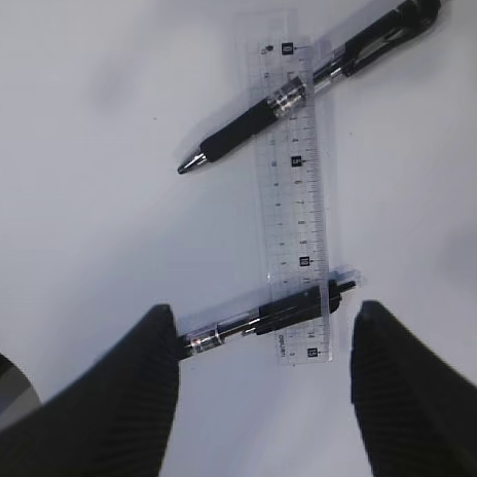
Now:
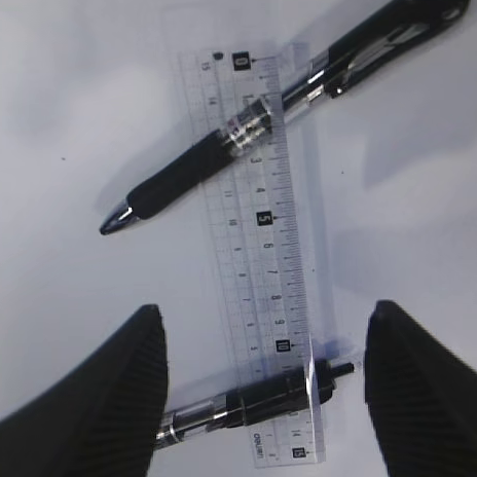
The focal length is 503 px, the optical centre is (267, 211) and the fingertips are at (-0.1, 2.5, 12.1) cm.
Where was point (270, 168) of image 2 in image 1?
[302, 124]
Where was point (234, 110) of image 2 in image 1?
[281, 83]
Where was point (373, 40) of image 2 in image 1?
[375, 38]
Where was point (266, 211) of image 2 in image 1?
[298, 155]
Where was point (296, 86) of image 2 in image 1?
[323, 67]
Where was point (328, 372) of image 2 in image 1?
[337, 288]
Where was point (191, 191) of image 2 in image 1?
[246, 141]
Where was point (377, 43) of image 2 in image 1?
[378, 40]
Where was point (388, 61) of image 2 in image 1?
[385, 52]
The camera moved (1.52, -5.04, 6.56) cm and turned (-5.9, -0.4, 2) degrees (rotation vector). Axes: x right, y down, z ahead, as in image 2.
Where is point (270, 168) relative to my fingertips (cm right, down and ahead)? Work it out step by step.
In image 1: (302, 124)
Lens distortion: small
Without the rotation = (302, 124) rotated by (5.9, 0.4, -2) degrees = (302, 68)
Shift in y = 68 - 168 = -100 px
Pixels from centre = 68 - 211 = -143 px
Depth = (focal length × move down - pixels from centre × move ahead) / shift = (503 × (-5.04) - (-143) × 6.56) / (-100) = (-2535.12 - (-938.08)) / (-100) = -1597.04 / (-100) = 16.0 cm
Right of the camera = (x - centre x) × depth / focal length = (270 - 267) × 16.0 / 503 = 0.1 cm
Down from the camera = (y - centre y) × depth / focal length = (168 - 211) × 16.0 / 503 = -1.4 cm
From the fingertips = (right, down, depth) - fingertips = (0.1, -1.4, 16.0) - (-0.1, 2.5, 12.1) = (0.2, -3.9, 3.9) cm
Would closing now pinch that exact spot? no
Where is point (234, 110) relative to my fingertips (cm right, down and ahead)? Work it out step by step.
In image 1: (281, 83)
Lens distortion: small
Without the rotation = (281, 83) rotated by (5.9, 0.4, -2) degrees = (279, 26)
Shift in y = 26 - 110 = -84 px
Pixels from centre = 26 - 211 = -185 px
Depth = (focal length × move down - pixels from centre × move ahead) / shift = (503 × (-5.04) - (-185) × 6.56) / (-84) = (-2535.12 - (-1213.6)) / (-84) = -1321.52 / (-84) = 15.7 cm
Right of the camera = (x - centre x) × depth / focal length = (234 - 267) × 15.7 / 503 = -1.0 cm
Down from the camera = (y - centre y) × depth / focal length = (110 - 211) × 15.7 / 503 = -3.2 cm
From the fingertips = (right, down, depth) - fingertips = (-1.0, -3.2, 15.7) - (-0.1, 2.5, 12.1) = (-0.9, -5.7, 3.6) cm
Would closing now pinch that exact spot? no
